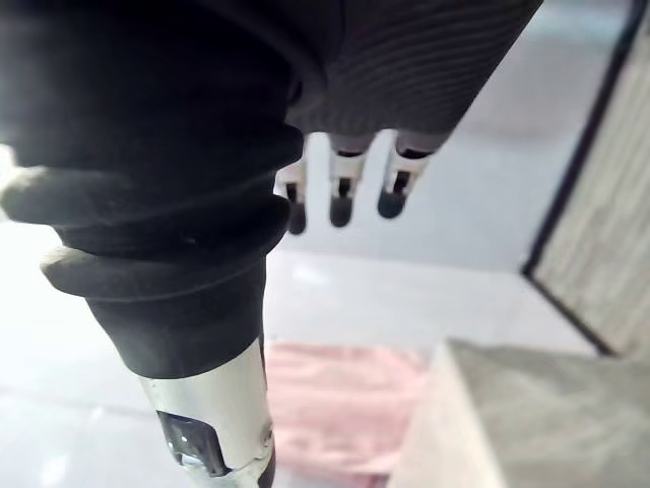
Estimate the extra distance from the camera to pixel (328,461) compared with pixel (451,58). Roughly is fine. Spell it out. fifty-three centimetres
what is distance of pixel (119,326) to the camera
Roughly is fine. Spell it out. seven centimetres
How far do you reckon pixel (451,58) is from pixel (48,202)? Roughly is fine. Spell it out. eight centimetres
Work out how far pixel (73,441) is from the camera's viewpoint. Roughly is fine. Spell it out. sixty-three centimetres
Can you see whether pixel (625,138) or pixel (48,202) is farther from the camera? pixel (625,138)
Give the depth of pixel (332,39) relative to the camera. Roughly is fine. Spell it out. six centimetres
